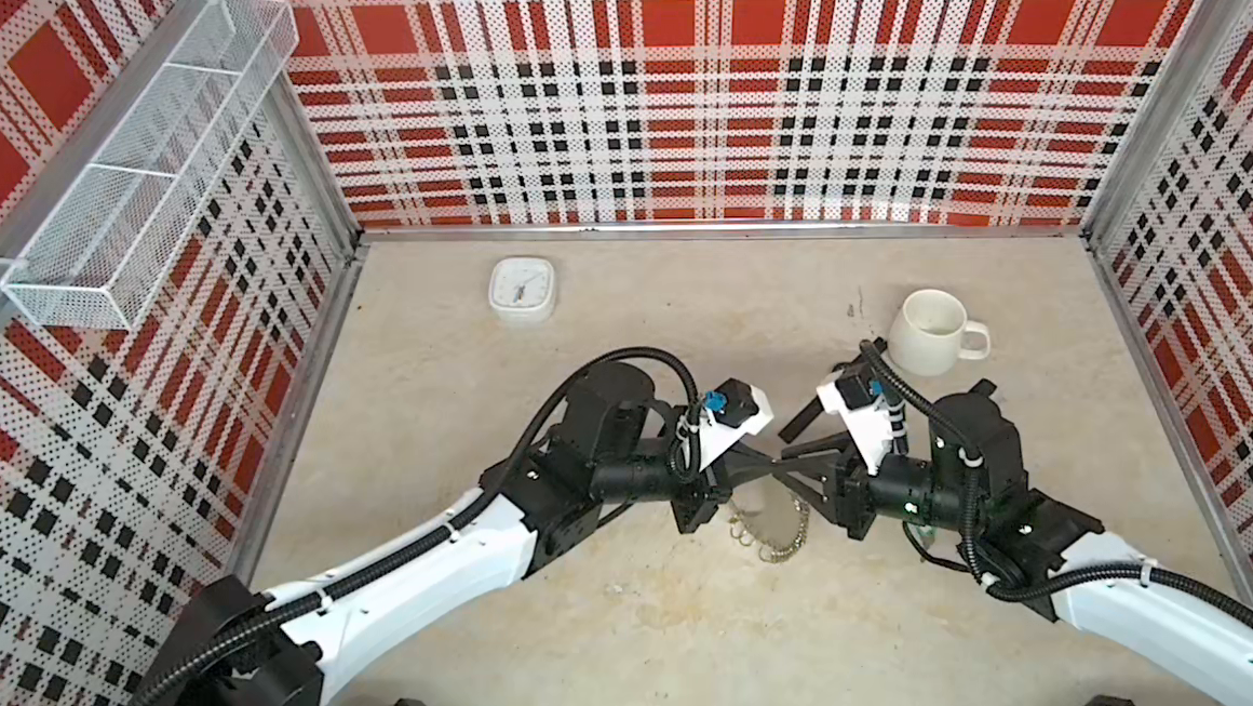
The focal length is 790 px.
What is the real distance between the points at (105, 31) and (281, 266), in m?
0.39
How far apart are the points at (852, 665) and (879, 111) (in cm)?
73.6
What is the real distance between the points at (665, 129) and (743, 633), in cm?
69.4
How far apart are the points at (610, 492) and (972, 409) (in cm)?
30.7
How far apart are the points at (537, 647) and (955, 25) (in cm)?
90.8
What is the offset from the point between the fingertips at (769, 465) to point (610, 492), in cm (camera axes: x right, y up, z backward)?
-14.4, -0.3, 9.7
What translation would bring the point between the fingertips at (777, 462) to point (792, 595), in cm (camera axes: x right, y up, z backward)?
2.8, -16.8, -10.2
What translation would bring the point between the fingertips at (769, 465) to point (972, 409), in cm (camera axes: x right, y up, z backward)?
15.4, 7.0, 12.0
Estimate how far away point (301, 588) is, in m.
0.46
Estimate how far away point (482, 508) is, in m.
0.57
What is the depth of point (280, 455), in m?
1.04
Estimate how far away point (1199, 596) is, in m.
0.52
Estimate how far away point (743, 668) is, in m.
0.84
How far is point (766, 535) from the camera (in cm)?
90.7
